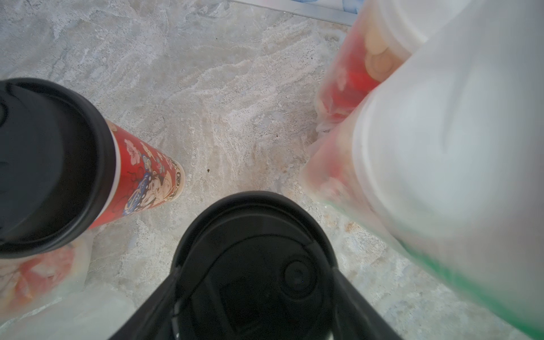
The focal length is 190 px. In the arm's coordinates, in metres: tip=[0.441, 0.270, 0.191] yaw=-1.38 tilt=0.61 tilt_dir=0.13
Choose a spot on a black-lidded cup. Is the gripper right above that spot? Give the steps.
Black-lidded cup: pixel (253, 265)
Spot straight below the gripper: (261, 278)
Gap right in the image ≈ -0.004 m
Gap up in the image ≈ 0.010 m
Image right, in the arm's axes = (cos(yaw), sin(yaw)) = (cos(-1.38), sin(-1.38)) = (0.190, -0.982)
Image up, in the arm's axes = (-sin(yaw), cos(yaw)) = (0.982, 0.190)
Move = gap right · image right + gap up · image up = -0.004 · (0.190, -0.982) + 0.010 · (0.982, 0.190) = (0.009, 0.006) m
Goal = tip + move = (0.441, 0.270) + (0.009, 0.006) = (0.450, 0.276) m
Distance to move = √(0.009² + 0.006²) = 0.011 m
Lined up (within 0.02 m)? 0.011 < 0.02, so yes
